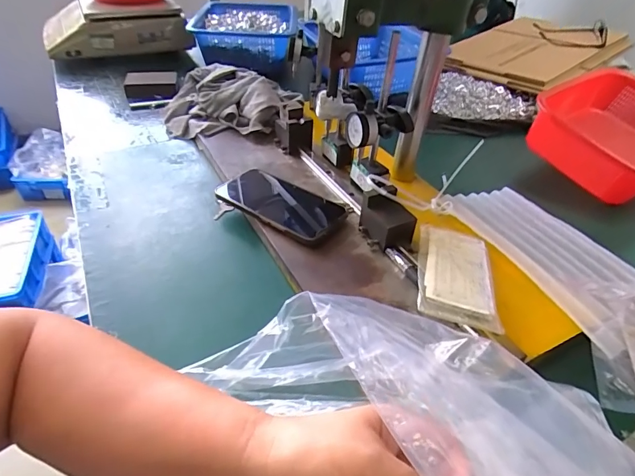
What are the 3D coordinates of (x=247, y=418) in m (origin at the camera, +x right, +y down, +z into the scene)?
(-0.042, 0.108, 0.246)

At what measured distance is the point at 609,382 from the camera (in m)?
0.335

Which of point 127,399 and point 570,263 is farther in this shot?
point 570,263

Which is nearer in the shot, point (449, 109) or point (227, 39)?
point (449, 109)

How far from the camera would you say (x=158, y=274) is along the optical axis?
445mm

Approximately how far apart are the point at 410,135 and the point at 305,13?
0.932 meters

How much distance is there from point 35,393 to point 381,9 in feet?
1.393

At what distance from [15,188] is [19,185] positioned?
0.069 ft

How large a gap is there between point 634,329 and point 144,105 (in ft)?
2.674

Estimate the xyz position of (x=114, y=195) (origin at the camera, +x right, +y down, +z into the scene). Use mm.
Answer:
(-281, -60, 569)

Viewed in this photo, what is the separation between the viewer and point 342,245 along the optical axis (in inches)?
18.11

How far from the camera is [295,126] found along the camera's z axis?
605 millimetres

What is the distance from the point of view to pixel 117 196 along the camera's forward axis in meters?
0.562

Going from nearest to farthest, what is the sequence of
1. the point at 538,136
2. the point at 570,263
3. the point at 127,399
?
the point at 127,399
the point at 570,263
the point at 538,136

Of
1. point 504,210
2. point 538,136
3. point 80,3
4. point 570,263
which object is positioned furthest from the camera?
point 80,3

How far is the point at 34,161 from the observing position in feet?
6.278

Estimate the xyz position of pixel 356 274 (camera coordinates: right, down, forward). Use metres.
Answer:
(0.041, 0.038, 0.430)

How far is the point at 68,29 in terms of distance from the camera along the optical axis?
960 millimetres

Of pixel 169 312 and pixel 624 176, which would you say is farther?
pixel 624 176

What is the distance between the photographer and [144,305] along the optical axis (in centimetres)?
41.2

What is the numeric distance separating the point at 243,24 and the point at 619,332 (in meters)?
0.997

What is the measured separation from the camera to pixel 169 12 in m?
0.966

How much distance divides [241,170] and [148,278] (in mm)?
212
